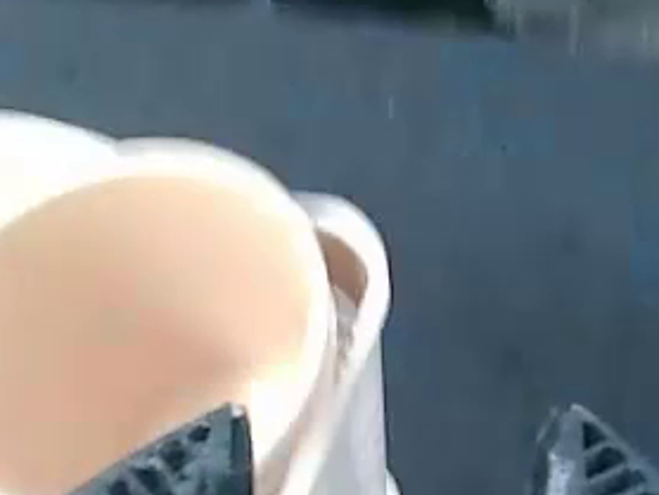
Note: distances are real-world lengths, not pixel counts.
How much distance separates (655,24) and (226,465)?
43.35 inches

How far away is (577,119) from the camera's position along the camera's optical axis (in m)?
0.37

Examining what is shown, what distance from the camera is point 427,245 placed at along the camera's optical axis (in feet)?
1.15

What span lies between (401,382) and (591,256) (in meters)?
0.07

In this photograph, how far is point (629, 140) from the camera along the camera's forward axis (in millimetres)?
361

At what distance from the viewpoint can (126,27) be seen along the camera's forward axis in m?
0.40

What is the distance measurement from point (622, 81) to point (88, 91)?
189 millimetres

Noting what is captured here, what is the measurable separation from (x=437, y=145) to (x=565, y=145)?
0.140ft

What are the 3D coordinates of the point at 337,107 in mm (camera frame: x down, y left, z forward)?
(-49, -3, 378)

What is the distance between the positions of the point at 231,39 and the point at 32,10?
3.13 inches

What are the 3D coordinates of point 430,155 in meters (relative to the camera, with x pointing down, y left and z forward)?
(-0.031, -0.034, 0.366)

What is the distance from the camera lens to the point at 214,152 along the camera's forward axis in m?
0.38

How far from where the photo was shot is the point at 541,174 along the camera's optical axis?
35.9 cm

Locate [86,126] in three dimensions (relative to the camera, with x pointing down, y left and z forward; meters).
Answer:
(-0.043, 0.087, 0.384)

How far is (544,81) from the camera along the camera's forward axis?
1.226 feet

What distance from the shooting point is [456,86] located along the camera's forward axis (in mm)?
377

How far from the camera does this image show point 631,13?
114.1cm

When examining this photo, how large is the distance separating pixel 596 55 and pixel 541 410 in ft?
0.43
